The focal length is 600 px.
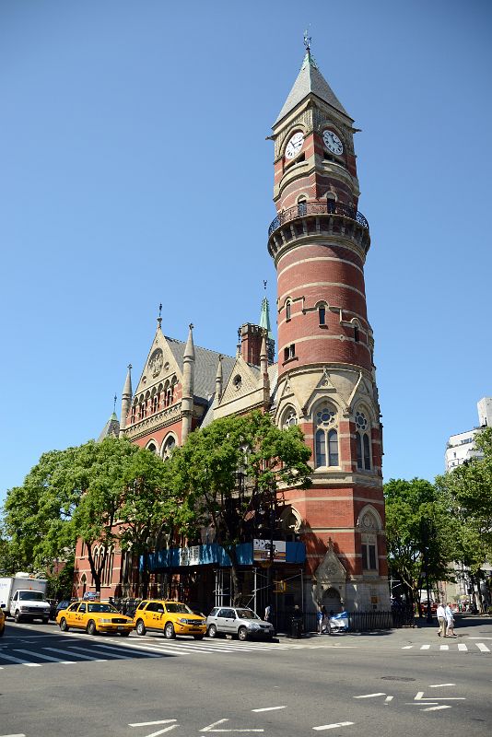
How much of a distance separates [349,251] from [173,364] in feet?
62.2

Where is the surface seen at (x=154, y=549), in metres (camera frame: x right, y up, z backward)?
(-7.23, -14.28, -46.97)

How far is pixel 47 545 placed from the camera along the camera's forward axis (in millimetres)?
43875

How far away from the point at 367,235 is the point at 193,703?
37.1m

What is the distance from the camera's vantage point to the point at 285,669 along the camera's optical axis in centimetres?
1588

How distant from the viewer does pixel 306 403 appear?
37.0 m

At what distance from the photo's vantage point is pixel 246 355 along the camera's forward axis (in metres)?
50.7

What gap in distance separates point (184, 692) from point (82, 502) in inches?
1245

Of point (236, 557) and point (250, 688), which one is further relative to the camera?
point (236, 557)

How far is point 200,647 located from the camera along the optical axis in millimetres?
22562

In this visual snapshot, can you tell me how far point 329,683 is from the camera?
13.2 metres

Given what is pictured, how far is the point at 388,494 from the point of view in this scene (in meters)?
60.8

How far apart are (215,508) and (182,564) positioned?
353 inches

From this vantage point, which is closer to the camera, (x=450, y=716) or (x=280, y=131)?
(x=450, y=716)

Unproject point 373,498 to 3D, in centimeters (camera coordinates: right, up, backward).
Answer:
(781, -798, -3644)

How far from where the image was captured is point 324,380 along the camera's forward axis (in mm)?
37500

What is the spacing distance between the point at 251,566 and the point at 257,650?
41.1ft

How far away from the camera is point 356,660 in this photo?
18719 millimetres

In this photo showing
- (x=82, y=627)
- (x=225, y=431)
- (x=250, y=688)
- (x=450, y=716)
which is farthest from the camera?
(x=225, y=431)

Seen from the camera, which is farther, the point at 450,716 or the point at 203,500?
the point at 203,500

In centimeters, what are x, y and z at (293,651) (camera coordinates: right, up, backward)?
(177, -1055, -2217)

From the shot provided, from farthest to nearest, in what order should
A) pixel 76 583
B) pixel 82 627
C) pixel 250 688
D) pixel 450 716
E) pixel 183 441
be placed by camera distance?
pixel 76 583 → pixel 183 441 → pixel 82 627 → pixel 250 688 → pixel 450 716

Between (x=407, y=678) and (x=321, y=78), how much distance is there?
48.0m
